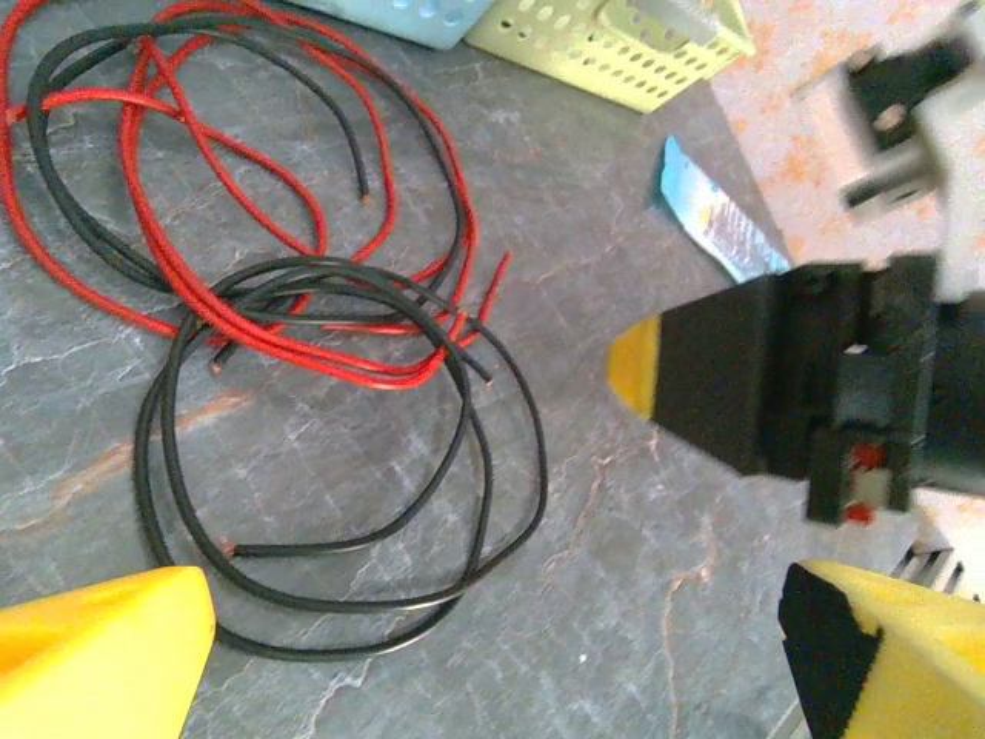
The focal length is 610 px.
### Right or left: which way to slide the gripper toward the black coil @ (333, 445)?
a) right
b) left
b)

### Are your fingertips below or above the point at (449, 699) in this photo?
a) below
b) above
b)

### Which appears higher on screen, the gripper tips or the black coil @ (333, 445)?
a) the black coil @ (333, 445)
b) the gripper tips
a)

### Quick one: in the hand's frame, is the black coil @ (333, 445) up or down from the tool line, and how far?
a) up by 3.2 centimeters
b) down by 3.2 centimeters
b)

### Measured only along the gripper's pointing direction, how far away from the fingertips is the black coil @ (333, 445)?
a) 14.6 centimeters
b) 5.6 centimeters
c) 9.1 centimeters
c)

